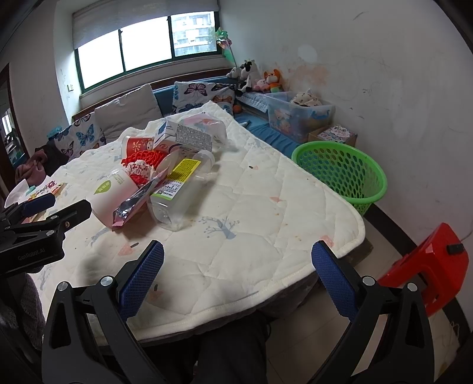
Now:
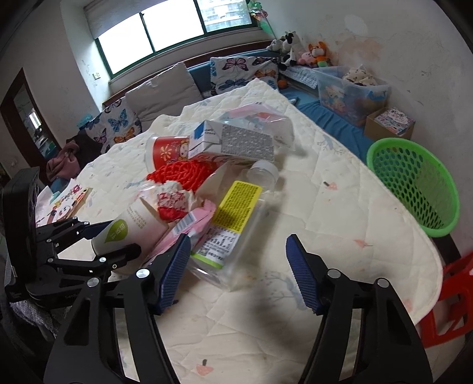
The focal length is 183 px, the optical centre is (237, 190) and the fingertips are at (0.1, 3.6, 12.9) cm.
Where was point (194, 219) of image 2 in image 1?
[154, 178]
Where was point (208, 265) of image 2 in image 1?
[162, 198]
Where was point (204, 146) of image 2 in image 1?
[165, 136]
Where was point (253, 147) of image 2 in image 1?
[197, 141]
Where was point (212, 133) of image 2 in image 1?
[170, 129]
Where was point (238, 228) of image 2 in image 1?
[182, 180]
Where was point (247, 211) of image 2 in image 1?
[190, 172]
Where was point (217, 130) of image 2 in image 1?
[174, 127]
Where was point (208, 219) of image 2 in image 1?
[164, 174]
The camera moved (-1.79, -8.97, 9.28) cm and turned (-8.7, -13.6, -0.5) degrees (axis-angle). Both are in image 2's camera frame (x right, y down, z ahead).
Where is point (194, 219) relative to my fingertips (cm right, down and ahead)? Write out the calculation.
Match in image 1: (154, 178)
Lens distortion: small
Without the rotation = (154, 178) rotated by (8.7, 13.6, 0.5) degrees = (201, 151)
Disparity in y = 151 - 219 = -68 px
Pixels from centre = 151 - 190 = -39 px
Depth = (focal length * move down - pixels from centre * move ahead) / disparity = (183 * (-8.97) - (-39) * 9.28) / (-68) = (-1641.51 - (-361.92)) / (-68) = -1279.59 / (-68) = 18.8 cm
Right of the camera: about -4.6 cm
Down from the camera: about 3.1 cm
Offset = (right, down, depth) - fingertips = (-4.6, 3.1, 18.8) - (0.1, 3.6, 12.9) = (-4.7, -0.5, 5.9) cm
Would closing now pinch that exact spot? no
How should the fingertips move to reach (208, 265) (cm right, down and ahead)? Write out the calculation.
Match in image 1: (162, 198)
Lens distortion: small
Without the rotation = (162, 198) rotated by (8.7, 13.6, 0.5) degrees = (209, 170)
Disparity in y = 170 - 265 = -95 px
Pixels from centre = 170 - 190 = -20 px
Depth = (focal length * move down - pixels from centre * move ahead) / disparity = (183 * (-8.97) - (-20) * 9.28) / (-95) = (-1641.51 - (-185.6)) / (-95) = -1455.91 / (-95) = 15.3 cm
Right of the camera: about -2.6 cm
Down from the camera: about 6.7 cm
Offset = (right, down, depth) - fingertips = (-2.6, 6.7, 15.3) - (0.1, 3.6, 12.9) = (-2.7, 3.1, 2.4) cm
Would closing now pinch that exact spot? no
